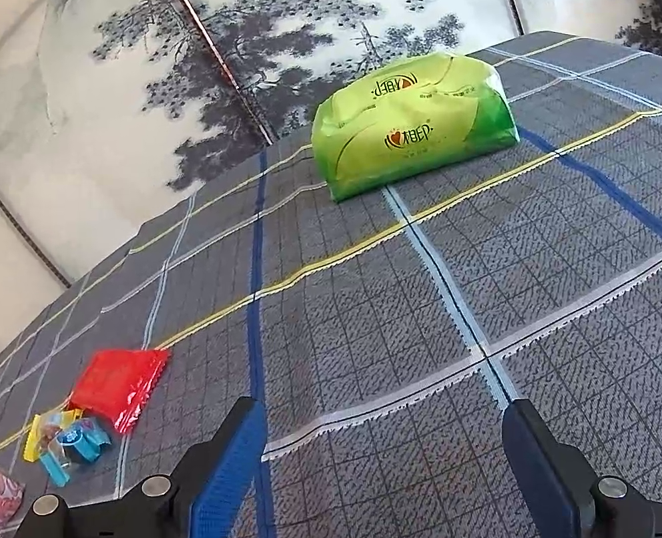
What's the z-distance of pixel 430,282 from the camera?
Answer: 190 millimeters.
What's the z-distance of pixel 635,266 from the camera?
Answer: 136 millimeters.
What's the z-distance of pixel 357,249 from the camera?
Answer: 239 millimeters.
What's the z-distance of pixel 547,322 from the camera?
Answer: 142 millimeters.
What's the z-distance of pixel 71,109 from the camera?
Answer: 536 millimeters.
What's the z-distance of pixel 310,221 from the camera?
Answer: 292 millimeters.
